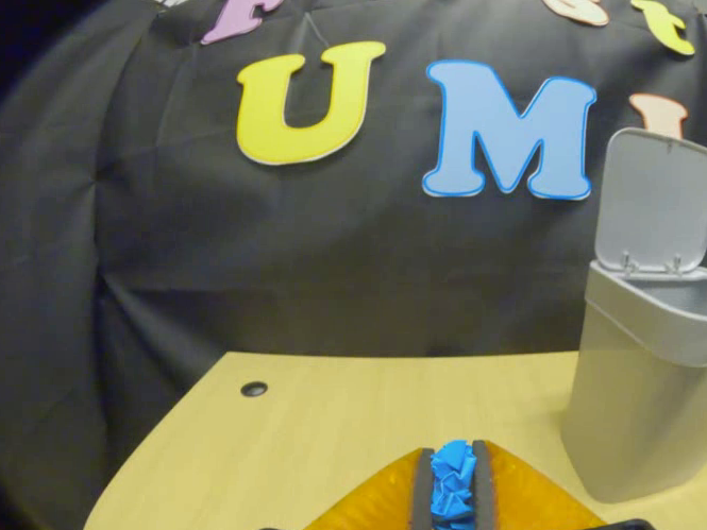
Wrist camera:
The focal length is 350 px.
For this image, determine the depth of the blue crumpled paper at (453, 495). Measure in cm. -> The blue crumpled paper at (453, 495) sits about 8 cm away.
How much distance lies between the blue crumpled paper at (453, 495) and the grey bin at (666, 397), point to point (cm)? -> It's about 27 cm.
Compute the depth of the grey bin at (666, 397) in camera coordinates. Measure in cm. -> 18 cm.
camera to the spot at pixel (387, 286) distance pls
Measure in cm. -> Its depth is about 71 cm.
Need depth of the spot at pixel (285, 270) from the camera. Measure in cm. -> About 74 cm.
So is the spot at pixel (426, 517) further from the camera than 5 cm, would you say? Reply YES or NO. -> YES.
